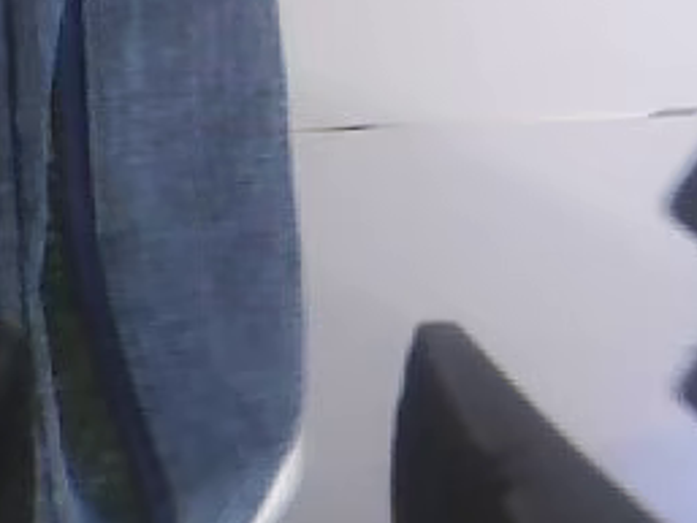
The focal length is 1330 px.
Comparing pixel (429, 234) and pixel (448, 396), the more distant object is pixel (429, 234).
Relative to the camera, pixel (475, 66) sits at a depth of 684 mm.
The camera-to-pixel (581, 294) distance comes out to 709 mm.
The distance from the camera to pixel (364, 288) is 730 mm.
